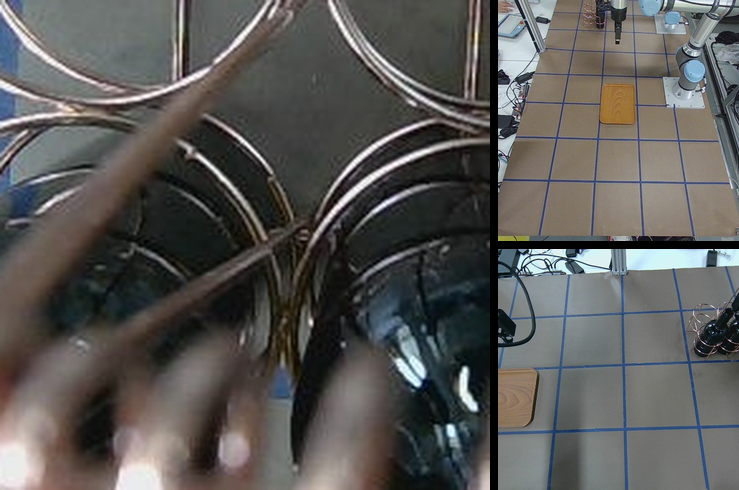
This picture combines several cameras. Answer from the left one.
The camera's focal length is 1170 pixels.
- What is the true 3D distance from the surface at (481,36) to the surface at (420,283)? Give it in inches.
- Looks like 6.2in.
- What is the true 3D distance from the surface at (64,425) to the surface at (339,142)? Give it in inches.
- Looks like 9.1in.
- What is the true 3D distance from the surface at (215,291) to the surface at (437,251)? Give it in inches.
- Looks like 1.9in.
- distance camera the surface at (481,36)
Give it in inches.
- That's 13.5in.
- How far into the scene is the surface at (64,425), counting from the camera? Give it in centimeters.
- 13.5cm, roughly.
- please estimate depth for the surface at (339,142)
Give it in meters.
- It's 0.355m away.
